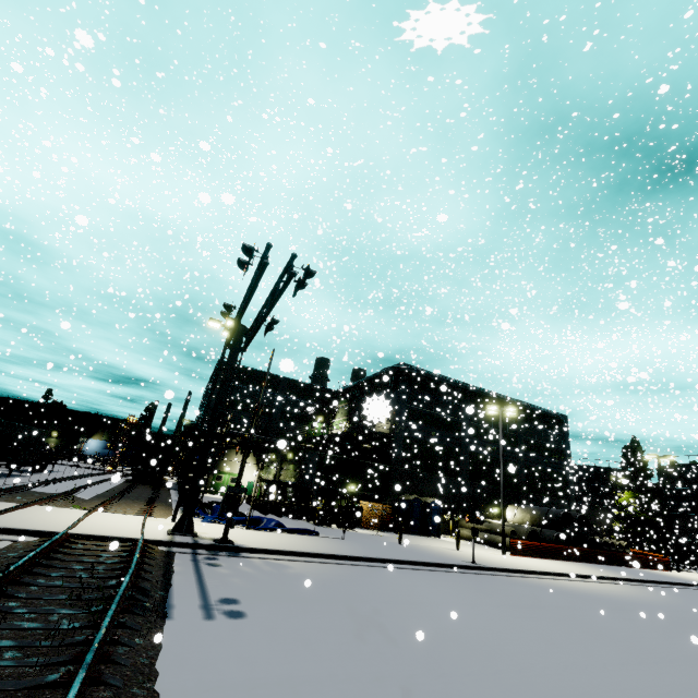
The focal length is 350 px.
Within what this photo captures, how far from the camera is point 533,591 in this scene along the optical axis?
46.6 ft

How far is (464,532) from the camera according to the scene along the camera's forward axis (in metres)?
31.0

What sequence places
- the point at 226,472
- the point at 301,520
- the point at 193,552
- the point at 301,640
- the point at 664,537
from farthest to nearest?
the point at 664,537, the point at 226,472, the point at 301,520, the point at 193,552, the point at 301,640

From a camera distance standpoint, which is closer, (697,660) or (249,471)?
(697,660)

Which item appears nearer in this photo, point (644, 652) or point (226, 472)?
point (644, 652)

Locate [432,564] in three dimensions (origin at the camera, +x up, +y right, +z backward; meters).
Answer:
(-9.69, 3.75, -15.70)

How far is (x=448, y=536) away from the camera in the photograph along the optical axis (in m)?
31.2

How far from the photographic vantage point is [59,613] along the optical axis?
19.3 ft

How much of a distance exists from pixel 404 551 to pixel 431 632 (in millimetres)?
10540

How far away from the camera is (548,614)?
36.2 ft

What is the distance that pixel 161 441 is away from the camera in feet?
125

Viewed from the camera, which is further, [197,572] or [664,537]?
[664,537]

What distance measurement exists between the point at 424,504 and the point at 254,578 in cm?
2306

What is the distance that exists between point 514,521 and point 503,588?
23.1 meters

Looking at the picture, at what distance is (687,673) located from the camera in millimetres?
7879

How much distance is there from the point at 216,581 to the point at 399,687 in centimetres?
573

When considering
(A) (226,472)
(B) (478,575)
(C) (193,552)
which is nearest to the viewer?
(C) (193,552)

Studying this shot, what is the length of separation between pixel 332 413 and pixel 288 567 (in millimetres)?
35764

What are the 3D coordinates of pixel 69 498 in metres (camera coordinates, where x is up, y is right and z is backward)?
(-7.69, -14.35, -17.91)

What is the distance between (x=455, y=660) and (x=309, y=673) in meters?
3.08

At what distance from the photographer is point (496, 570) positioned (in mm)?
17062

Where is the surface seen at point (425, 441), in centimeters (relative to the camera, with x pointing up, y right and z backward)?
(-891, 744, -3375)

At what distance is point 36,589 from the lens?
6.71 metres
